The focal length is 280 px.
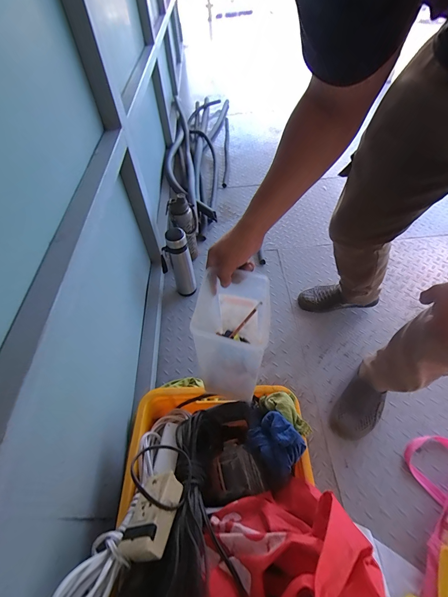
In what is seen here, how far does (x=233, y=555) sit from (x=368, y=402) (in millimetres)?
534

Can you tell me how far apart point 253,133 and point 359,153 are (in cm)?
138.5

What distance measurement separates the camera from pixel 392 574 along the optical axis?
0.606 metres

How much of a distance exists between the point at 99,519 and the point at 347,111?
0.827 m

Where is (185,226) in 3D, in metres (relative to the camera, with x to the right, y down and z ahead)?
(-0.142, -0.266, 1.054)

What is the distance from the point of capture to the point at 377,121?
512 mm

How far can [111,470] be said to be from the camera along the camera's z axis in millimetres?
639

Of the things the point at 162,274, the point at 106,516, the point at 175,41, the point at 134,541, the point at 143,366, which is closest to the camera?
the point at 134,541

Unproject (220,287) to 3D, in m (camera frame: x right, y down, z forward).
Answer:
(-0.007, -0.021, 0.545)

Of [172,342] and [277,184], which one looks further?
[172,342]

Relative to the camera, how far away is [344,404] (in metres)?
0.791

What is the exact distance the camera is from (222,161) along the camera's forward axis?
1579mm

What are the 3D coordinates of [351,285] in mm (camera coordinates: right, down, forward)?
(385, -39, 859)

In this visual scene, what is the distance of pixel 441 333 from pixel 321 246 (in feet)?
2.599

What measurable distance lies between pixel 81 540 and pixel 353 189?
0.823m

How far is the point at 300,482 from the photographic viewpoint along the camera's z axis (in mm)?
514

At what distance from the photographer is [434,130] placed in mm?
476

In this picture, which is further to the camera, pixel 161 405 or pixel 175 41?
pixel 175 41

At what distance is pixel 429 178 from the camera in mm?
518

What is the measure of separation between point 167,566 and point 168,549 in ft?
0.061

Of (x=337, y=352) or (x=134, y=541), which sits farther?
(x=337, y=352)

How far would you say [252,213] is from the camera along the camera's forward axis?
1.532ft

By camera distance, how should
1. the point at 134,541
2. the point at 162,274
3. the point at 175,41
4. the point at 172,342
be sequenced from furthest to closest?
1. the point at 175,41
2. the point at 162,274
3. the point at 172,342
4. the point at 134,541
